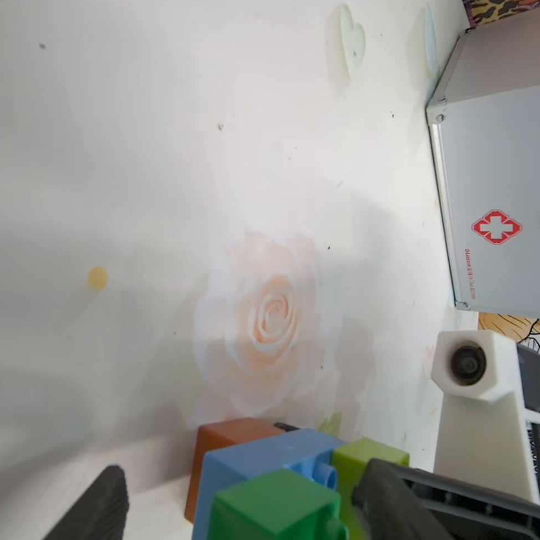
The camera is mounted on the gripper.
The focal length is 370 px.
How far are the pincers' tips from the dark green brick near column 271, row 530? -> ~0.016 m.
